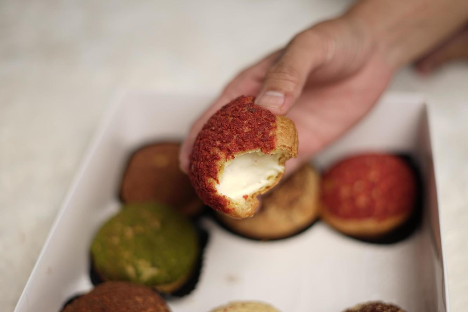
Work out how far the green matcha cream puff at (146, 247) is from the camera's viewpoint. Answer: approx. 42.1 centimeters
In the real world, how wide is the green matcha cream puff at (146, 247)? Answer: approx. 6.9 centimeters
